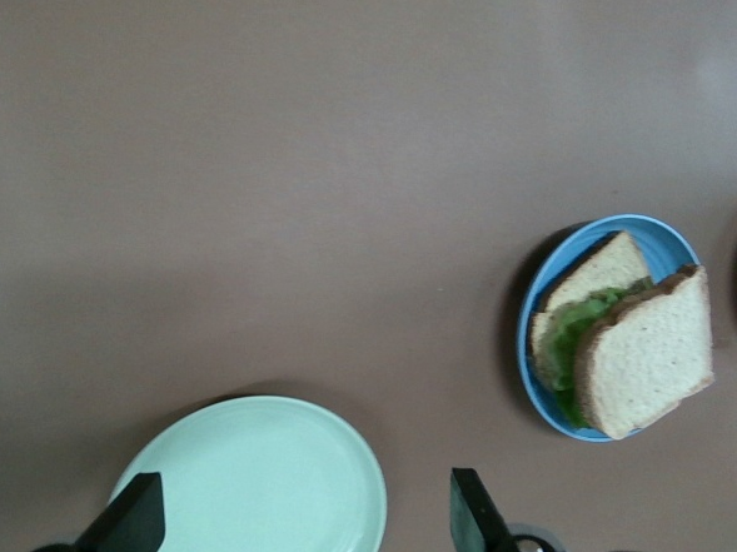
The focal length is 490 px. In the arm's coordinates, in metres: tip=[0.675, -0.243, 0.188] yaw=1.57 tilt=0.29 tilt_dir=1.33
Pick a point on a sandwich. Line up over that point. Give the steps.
Sandwich: at (636, 354)
Spot straight below the gripper: (250, 345)
Gap right in the picture: about 0.305 m
Gap up in the picture: about -0.025 m
Picture right, in the arm's axes = (cos(yaw), sin(yaw)) = (cos(1.57), sin(1.57)) = (0.001, 1.000)
Picture up, in the arm's axes = (-sin(yaw), cos(yaw)) = (-1.000, 0.001)
Move = gap right * picture right + gap up * picture up = 0.305 * (0.001, 1.000) + (-0.025) * (-1.000, 0.001) = (0.025, 0.305) m
Target = tip + move = (0.675, -0.243) + (0.025, 0.305) = (0.700, 0.062) m
Distance to move = sqrt(0.025^2 + 0.305^2) = 0.306 m
Lined up to begin with (within 0.02 m)? 0.306 >= 0.02, so no
